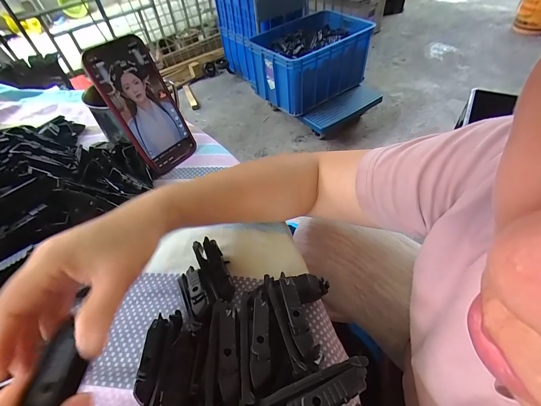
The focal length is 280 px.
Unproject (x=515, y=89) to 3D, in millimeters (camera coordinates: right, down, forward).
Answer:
(1812, -837, 2103)

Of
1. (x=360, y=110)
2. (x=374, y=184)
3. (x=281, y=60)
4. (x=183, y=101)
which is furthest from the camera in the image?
(x=183, y=101)

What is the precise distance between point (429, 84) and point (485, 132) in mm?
2433

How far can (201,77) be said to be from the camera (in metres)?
2.499

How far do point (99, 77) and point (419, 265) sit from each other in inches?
15.86

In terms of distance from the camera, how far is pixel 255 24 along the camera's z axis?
1.822m

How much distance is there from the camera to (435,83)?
7.228ft

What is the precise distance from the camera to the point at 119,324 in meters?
0.266

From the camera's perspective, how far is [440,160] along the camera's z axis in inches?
9.40

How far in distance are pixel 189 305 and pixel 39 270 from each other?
0.359 ft

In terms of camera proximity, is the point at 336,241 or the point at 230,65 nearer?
the point at 336,241

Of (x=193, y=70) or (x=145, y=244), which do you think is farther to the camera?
(x=193, y=70)

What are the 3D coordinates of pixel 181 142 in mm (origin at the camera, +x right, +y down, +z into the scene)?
(-129, -88, 410)

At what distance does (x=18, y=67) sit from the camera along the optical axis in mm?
1908

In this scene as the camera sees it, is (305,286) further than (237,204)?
No

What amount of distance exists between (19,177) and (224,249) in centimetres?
24.8

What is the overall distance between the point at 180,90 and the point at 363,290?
2238mm

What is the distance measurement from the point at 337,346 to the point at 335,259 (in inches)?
5.81

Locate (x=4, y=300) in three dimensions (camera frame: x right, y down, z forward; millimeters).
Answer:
(-155, 57, 166)

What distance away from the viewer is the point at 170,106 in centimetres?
38.7

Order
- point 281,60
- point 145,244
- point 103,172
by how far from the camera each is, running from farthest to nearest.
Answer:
point 281,60 → point 103,172 → point 145,244

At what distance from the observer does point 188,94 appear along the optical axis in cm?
226.6

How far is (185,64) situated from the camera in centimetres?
245.9
